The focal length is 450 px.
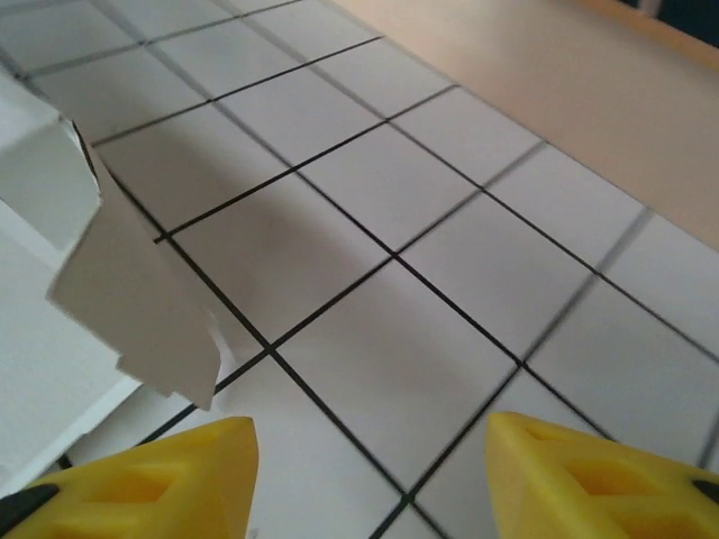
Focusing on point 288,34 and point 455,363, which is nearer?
point 455,363

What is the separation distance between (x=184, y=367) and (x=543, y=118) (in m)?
0.343

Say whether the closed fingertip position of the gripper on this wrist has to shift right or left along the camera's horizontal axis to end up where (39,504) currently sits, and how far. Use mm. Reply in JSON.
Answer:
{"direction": "left", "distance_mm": 46}

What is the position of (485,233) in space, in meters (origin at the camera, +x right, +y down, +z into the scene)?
(0.088, -0.029, 0.308)

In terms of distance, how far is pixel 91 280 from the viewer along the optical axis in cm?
11.4

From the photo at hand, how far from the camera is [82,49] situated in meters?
0.366

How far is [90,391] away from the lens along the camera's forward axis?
21.0cm

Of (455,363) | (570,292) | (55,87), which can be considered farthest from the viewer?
(55,87)

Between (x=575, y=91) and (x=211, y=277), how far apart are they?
305 millimetres

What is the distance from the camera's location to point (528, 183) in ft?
1.135

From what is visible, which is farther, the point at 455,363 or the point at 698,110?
the point at 698,110

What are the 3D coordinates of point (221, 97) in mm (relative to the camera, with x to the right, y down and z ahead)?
(-111, -143, 357)

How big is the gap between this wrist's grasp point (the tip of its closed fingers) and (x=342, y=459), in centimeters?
12.8

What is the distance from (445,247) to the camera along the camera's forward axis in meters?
0.295

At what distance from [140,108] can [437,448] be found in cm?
31.6

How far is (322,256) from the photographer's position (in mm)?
277

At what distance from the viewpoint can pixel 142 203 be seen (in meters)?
0.281

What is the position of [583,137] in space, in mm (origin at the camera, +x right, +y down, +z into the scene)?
(182, -111, 357)

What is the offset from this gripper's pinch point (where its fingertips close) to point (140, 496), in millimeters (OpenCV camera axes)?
(-38, 2, -21)

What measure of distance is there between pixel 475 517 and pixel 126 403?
17.2cm

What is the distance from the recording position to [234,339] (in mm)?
236

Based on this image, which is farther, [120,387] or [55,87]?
[55,87]

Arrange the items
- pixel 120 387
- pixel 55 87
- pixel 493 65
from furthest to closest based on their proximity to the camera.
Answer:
pixel 493 65, pixel 55 87, pixel 120 387

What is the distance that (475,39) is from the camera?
14.94 inches

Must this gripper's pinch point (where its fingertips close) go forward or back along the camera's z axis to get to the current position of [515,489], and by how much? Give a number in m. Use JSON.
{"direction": "back", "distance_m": 0.018}

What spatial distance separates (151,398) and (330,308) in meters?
0.103

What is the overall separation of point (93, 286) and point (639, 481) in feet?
0.409
